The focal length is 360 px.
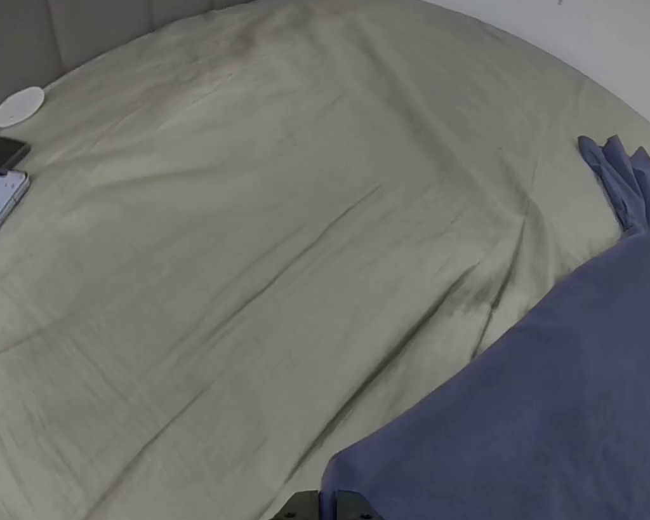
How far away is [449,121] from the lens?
1.080 ft

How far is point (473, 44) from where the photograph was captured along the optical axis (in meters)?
0.57

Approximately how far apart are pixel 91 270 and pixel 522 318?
0.26m

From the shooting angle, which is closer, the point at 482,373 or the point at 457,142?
the point at 482,373

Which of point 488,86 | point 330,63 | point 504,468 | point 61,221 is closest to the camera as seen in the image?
point 504,468

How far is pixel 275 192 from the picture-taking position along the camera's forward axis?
0.772 feet

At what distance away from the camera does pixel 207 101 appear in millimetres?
305

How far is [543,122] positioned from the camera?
0.39m

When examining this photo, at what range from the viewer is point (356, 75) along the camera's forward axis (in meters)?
0.36

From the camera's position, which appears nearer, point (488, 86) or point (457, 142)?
point (457, 142)

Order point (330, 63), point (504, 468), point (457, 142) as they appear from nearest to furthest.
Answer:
point (504, 468) → point (457, 142) → point (330, 63)

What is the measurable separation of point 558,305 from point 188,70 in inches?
15.88

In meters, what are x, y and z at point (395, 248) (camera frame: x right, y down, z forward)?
(0.042, -0.008, 0.215)

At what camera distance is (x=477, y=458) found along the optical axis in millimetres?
141

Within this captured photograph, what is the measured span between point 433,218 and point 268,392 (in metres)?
0.16

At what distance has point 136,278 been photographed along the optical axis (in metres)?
0.18

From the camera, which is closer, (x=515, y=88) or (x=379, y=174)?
(x=379, y=174)

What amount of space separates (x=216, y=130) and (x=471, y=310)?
0.23 meters

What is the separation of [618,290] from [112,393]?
0.33 metres

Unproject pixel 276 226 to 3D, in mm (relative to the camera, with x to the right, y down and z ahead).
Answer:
(-29, -21, 216)

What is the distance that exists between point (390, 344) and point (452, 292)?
54 mm

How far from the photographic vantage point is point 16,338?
5.90 inches

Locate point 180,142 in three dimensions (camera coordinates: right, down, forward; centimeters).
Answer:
(-11.0, -9.6, 26.3)
